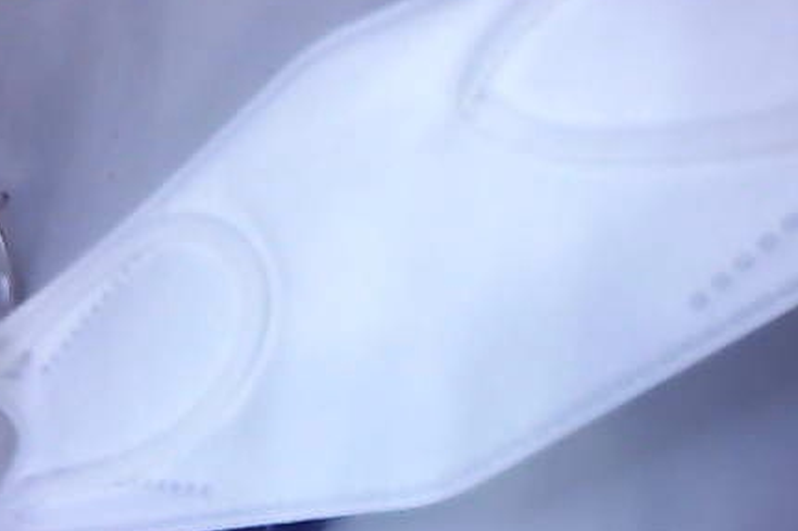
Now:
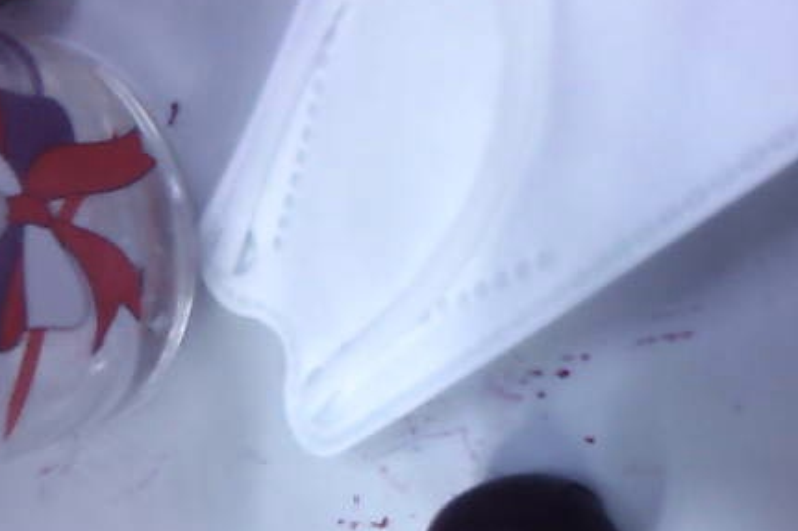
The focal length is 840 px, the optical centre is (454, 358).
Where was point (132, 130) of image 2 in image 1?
out of view
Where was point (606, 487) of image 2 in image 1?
hidden
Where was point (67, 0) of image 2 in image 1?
out of view
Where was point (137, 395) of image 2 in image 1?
out of view
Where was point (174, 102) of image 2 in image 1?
[6, 193]
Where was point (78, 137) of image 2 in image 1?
out of view
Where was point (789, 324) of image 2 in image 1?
hidden
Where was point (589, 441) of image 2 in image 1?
hidden
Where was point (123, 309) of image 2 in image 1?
out of view
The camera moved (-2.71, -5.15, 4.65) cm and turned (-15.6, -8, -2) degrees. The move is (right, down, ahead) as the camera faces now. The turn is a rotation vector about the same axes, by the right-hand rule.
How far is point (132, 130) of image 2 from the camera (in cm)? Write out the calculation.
In image 1: out of view, so can't triangulate
Depth by eye ≈ 14.1 cm
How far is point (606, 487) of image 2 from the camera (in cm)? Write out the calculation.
In image 1: hidden, so can't triangulate
Depth by eye ≈ 13.2 cm
